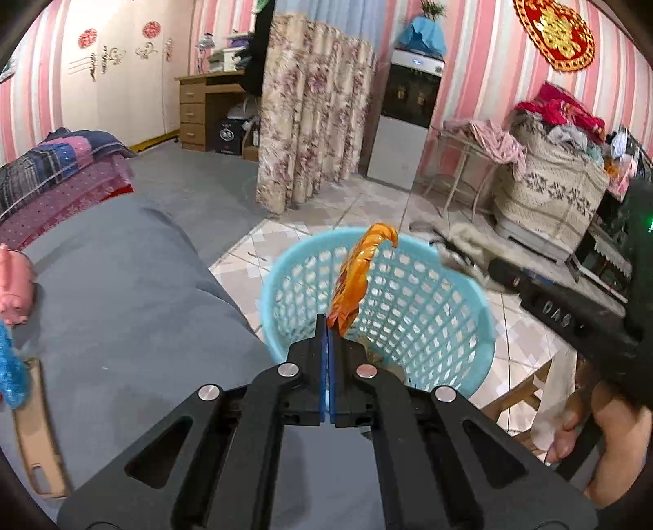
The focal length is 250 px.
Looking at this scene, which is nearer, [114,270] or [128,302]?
[128,302]

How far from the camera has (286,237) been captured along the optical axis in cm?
113.7

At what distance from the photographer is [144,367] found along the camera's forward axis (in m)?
0.155

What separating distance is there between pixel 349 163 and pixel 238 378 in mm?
1536

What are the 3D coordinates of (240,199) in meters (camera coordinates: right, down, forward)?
(-0.487, -0.344, 1.356)

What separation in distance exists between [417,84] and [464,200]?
0.961 metres

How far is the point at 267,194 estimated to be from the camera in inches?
44.28

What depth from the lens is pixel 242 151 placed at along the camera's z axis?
1836 mm

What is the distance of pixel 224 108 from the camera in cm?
183.8

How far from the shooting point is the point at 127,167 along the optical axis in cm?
87.3

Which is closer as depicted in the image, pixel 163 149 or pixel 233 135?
pixel 233 135

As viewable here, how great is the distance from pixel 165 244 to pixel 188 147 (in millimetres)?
2319

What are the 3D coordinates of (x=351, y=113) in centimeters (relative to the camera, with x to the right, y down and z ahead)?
(14.2, -84.3, 127.6)

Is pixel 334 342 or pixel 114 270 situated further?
pixel 114 270

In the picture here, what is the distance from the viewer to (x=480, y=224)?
62.07 inches

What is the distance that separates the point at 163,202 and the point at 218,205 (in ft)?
1.264

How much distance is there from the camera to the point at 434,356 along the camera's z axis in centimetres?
31.9

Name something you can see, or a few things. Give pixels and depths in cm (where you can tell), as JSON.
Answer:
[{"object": "tan phone case", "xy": [37, 428]}, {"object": "grey-covered table", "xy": [123, 306], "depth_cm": 19.0}, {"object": "pink piggy bank", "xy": [16, 285]}, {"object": "orange plastic wrapper", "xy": [359, 277], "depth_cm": 10.9}, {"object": "blue mesh ball", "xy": [12, 375]}, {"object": "wooden stool", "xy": [518, 391]}]
